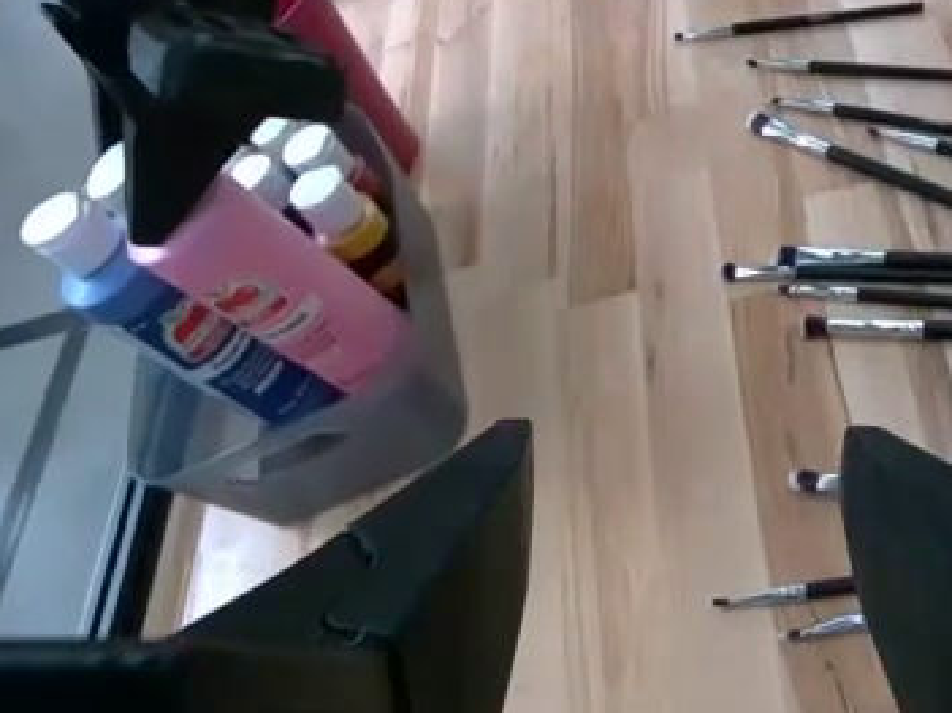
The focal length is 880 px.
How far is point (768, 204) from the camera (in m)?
0.443
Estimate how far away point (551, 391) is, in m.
0.431
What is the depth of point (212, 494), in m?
0.395
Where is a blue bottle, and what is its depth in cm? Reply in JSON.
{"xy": [71, 234], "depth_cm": 34.7}
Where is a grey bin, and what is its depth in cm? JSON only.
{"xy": [275, 473], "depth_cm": 39.1}
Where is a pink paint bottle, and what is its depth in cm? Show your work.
Location: (240, 261)
Opposite edges: (185, 221), (380, 368)
Size in the image = √((380 − 185)² + (368 − 221)²) = 244 px
Physical size ≈ 10.3 cm
Depth = focal length × physical size / size in the image = 880 × 10.3 / 244 = 37.1 cm
